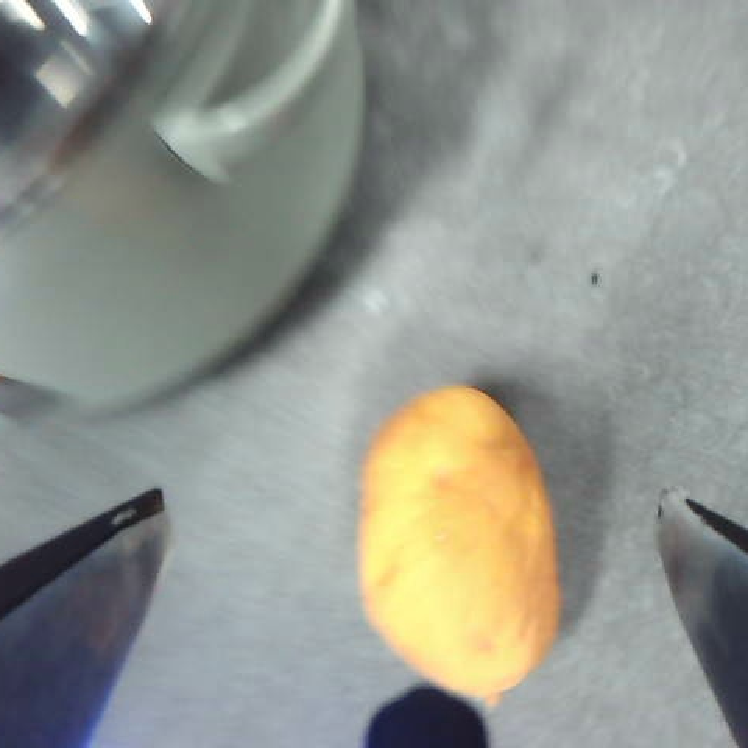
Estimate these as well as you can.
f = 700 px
Aligning the fingers with the potato located at [457, 538], as seen in the wrist camera, takes a vertical move of 46 millimetres down.
Centering the tool tip on the potato located at [457, 538] calls for a sideways translation of 12 millimetres right.
The remaining forward travel before the fingers are even with the potato located at [457, 538] is 56 millimetres.
